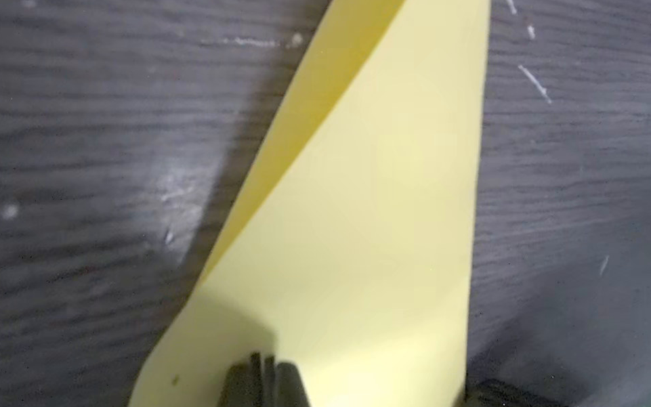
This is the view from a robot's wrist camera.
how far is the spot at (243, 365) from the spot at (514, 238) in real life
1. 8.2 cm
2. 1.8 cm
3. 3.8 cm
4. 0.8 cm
1

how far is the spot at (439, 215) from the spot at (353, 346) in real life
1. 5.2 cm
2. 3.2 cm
2

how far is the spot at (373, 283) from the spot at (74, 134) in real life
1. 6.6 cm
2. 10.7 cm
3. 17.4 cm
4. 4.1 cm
1

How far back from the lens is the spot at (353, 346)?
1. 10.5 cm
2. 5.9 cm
1

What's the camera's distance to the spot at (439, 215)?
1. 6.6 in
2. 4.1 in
2

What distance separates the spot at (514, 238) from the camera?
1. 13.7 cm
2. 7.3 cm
1

